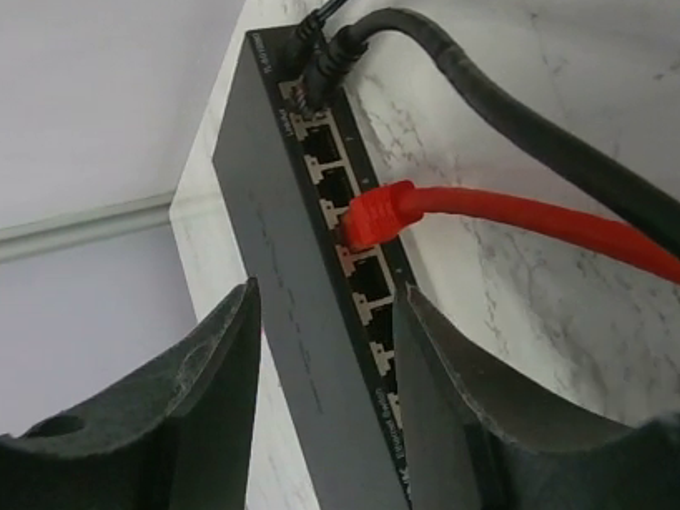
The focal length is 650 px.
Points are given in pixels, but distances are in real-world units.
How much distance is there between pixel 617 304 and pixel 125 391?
0.283ft

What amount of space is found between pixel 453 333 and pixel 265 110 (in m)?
0.11

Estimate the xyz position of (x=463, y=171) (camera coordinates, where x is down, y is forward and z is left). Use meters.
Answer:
(-0.020, 0.156, -0.030)

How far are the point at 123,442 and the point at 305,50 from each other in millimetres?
147

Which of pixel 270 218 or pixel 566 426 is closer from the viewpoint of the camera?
pixel 566 426

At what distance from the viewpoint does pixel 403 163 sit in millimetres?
182

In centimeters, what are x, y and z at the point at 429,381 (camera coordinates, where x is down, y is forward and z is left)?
(1.8, 9.6, -1.3)

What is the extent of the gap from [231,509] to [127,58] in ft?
0.96

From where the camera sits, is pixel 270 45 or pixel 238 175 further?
pixel 238 175

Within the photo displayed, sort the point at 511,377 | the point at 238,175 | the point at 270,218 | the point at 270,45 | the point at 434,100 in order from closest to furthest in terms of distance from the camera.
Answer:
the point at 511,377
the point at 434,100
the point at 270,45
the point at 270,218
the point at 238,175

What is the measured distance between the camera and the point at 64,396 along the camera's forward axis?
2.166 feet

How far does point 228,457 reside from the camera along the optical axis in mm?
103

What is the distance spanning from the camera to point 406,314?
0.13 meters

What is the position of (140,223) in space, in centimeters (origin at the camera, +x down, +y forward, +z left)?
(-3.4, 68.5, 21.1)

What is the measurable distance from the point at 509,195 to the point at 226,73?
0.23 m

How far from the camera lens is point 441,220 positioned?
0.17 metres

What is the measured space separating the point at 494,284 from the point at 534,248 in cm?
2.0

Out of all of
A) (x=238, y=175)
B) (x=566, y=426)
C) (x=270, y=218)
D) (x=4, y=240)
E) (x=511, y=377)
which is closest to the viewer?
(x=566, y=426)

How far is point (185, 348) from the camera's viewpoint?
10.5 cm

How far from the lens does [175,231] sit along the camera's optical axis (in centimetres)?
65.7

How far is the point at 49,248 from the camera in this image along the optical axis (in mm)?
659

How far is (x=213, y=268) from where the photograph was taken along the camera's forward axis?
0.50 meters
